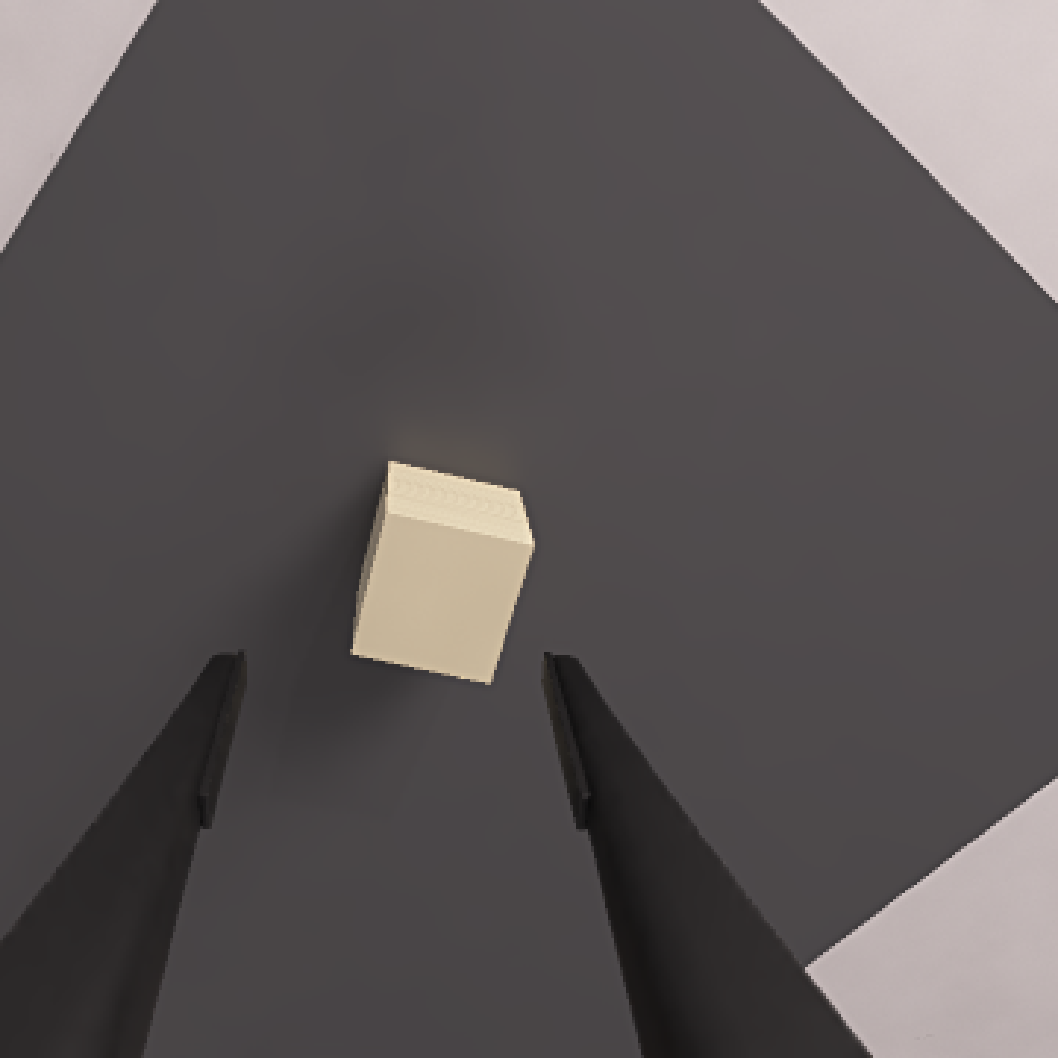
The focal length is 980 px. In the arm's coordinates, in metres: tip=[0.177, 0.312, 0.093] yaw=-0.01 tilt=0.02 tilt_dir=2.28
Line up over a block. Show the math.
Block: pixel (442, 574)
Going straight down, the gripper lands at: (398, 533)
Offset right in the picture ≈ 0.011 m
Offset up in the picture ≈ -0.011 m
Picture right, in the arm's axes = (cos(yaw), sin(yaw)) = (cos(-0.01), sin(-0.01)) = (1.000, -0.010)
Picture up, in the arm's axes = (-sin(yaw), cos(yaw)) = (0.010, 1.000)
Move = offset right × picture right + offset up × picture up = 0.011 × (1.000, -0.010) + (-0.011) × (0.010, 1.000) = (0.011, -0.011) m
Goal = tip + move = (0.177, 0.312) + (0.011, -0.011) = (0.188, 0.301) m
Length of the move = √(0.011² + (-0.011)²) = 0.016 m
Lined up to begin with (within 0.02 m)? 0.016 < 0.02, so yes
